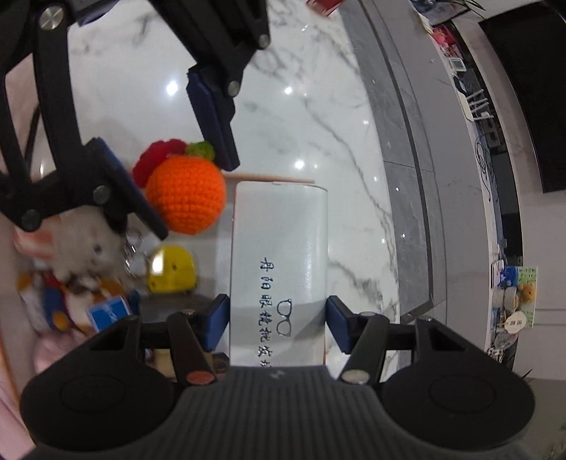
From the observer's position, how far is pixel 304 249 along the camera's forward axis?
0.123 m

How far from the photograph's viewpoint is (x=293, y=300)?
12.1 centimetres

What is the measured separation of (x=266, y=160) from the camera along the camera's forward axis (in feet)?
1.181

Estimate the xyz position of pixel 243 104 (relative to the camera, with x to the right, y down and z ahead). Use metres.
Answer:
(-0.050, -0.195, 0.349)

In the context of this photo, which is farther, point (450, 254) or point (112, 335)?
point (450, 254)

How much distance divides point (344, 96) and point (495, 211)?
1.497m

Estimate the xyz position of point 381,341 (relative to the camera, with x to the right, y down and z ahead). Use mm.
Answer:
(33, 33, 74)

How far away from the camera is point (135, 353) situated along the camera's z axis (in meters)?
0.061

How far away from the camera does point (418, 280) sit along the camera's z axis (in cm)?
123.5

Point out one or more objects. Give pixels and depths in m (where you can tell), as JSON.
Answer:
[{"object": "yellow toy", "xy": [171, 268], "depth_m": 0.275}, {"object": "plush animal", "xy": [88, 247]}, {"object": "white glasses case", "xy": [278, 247]}]

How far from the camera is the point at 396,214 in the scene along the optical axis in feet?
3.834

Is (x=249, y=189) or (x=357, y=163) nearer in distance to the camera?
(x=249, y=189)

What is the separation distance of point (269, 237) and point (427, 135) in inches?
71.18

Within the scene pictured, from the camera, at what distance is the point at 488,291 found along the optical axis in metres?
1.126

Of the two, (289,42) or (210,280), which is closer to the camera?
(210,280)

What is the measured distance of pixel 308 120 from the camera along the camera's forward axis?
15.95 inches

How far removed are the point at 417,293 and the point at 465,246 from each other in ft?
1.474

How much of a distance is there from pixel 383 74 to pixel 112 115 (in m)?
1.583
